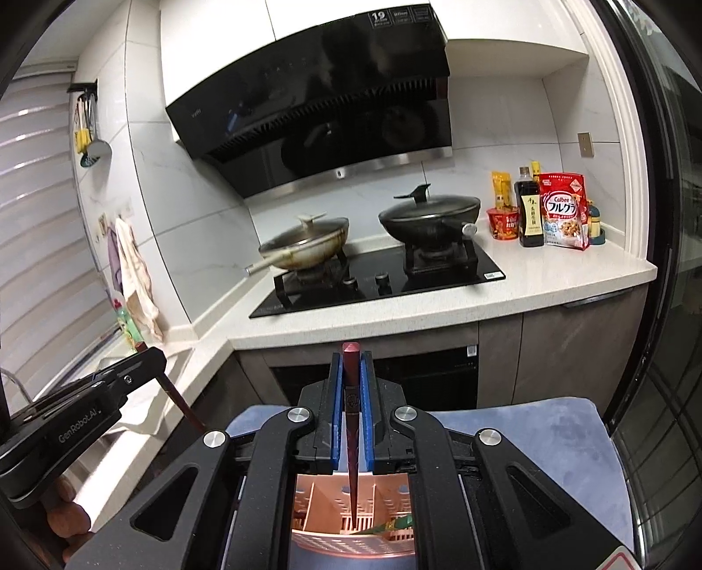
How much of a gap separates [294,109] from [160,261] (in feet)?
2.000

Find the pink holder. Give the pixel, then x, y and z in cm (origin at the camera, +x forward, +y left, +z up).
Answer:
(325,496), at (23.7, 3.0, -22.0)

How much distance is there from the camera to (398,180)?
1.017 meters

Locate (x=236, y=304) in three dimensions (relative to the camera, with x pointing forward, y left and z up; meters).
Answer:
(0.975, 0.446, -0.035)

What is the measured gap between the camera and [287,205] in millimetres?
1133

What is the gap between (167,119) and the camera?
64.5 centimetres

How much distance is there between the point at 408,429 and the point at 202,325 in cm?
88.0

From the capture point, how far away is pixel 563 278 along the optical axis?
546 millimetres

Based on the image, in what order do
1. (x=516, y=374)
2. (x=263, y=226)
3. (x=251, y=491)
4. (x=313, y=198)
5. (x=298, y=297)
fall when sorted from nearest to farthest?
(x=251, y=491) → (x=516, y=374) → (x=298, y=297) → (x=313, y=198) → (x=263, y=226)

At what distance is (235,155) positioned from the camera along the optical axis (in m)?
0.874

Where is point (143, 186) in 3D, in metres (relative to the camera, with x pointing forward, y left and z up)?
(0.587, 0.627, 0.325)

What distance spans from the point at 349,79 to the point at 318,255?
547 millimetres

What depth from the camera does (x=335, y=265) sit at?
98.2cm

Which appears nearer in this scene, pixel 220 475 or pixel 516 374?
pixel 220 475

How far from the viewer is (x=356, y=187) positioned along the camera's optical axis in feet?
3.468

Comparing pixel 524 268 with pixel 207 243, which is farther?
pixel 207 243

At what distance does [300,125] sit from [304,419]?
962mm

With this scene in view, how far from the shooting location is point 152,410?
0.454 m
